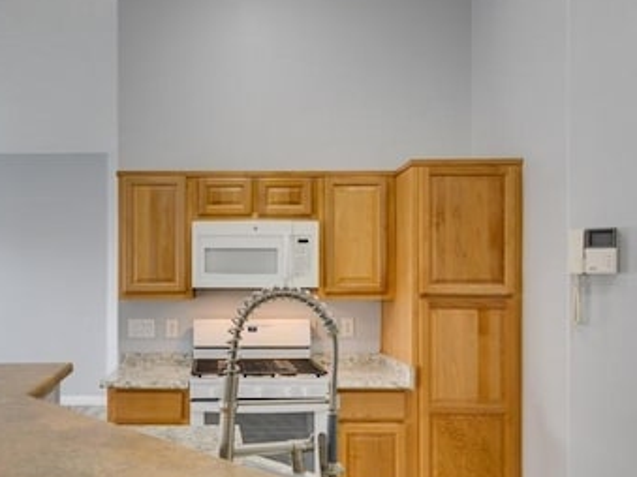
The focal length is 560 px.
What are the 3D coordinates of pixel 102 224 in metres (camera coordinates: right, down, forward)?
(-2.43, -0.16, 5.99)

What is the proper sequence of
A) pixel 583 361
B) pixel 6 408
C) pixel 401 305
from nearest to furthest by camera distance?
pixel 6 408 → pixel 583 361 → pixel 401 305

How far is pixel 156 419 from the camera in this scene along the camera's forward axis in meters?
2.96

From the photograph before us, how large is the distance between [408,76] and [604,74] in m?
1.36

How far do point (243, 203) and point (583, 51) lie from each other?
1.86 meters

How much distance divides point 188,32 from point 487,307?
2.51 meters

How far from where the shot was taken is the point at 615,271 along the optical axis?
2708 mm

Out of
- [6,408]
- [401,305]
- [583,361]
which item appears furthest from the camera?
[401,305]

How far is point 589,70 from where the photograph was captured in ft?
9.31

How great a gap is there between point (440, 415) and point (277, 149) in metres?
1.92

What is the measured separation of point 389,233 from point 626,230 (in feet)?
4.01

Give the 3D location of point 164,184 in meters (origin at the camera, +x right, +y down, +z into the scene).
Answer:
(-0.95, -0.33, 3.36)

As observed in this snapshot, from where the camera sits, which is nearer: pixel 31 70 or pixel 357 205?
pixel 357 205

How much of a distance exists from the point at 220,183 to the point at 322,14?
4.49 feet

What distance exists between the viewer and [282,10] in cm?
383

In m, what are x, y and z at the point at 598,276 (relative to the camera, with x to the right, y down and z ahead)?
(1.21, 0.18, 2.77)

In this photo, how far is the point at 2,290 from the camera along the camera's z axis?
578cm

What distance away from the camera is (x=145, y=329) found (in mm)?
3546

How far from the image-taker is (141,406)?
9.66 ft

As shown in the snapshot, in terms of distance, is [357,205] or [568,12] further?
[357,205]

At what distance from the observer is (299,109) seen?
12.5 feet

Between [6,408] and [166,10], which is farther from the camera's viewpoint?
[166,10]

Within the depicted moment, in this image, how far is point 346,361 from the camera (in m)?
3.65
